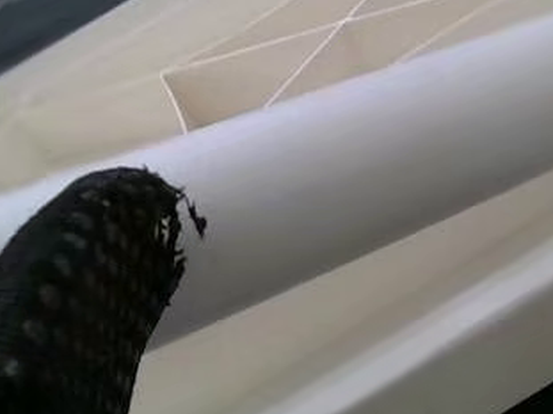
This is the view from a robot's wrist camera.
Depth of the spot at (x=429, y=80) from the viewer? Roughly 13.0 centimetres.
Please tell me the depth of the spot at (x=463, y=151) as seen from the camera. About 12.9 centimetres from the camera.
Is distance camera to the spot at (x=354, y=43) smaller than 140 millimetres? no
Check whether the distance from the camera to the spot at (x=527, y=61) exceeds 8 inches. no
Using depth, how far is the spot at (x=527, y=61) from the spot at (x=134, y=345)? My estimate is 8.9 centimetres.
